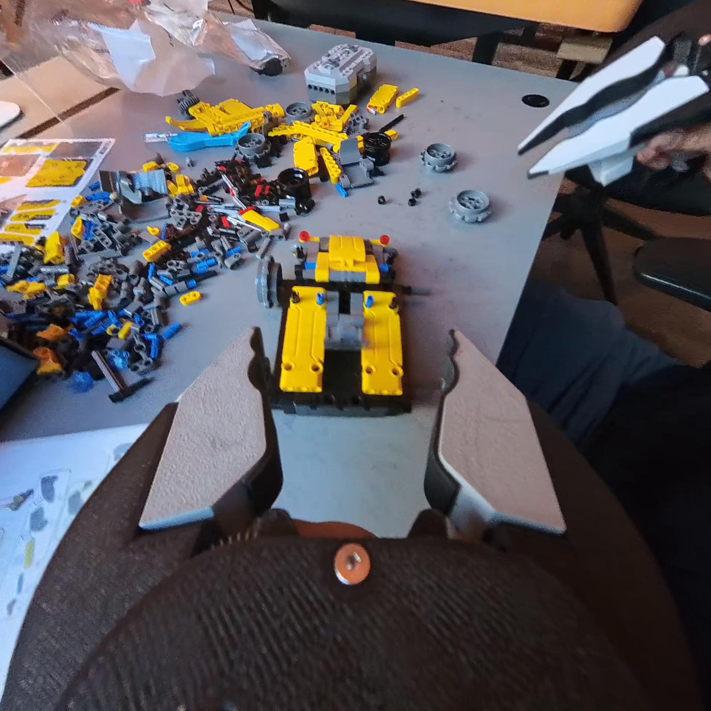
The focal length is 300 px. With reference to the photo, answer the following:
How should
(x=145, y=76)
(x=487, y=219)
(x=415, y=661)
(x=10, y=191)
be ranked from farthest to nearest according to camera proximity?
1. (x=145, y=76)
2. (x=10, y=191)
3. (x=487, y=219)
4. (x=415, y=661)

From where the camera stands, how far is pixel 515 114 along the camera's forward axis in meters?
0.374

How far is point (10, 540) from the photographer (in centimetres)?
16.6

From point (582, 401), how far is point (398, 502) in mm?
232

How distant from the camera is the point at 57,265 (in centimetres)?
25.8

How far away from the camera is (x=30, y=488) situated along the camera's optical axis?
17.9 cm

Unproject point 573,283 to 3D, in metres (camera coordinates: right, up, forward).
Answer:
(0.796, 0.265, 1.091)

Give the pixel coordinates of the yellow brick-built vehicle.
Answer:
(340, 307)

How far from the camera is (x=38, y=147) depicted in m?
0.350

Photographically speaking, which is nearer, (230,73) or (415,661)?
(415,661)

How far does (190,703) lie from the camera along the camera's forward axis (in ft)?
0.122

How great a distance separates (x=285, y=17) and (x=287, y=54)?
0.260 meters

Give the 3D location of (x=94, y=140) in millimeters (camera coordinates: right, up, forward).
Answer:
(-313, 258, 357)

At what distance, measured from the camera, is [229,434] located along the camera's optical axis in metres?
0.078

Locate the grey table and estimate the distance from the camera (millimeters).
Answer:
[473,246], 271 millimeters

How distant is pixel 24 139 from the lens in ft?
1.172

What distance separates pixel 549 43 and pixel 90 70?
259.7 centimetres

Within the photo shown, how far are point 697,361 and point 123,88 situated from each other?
1525mm

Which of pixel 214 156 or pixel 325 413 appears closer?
pixel 325 413
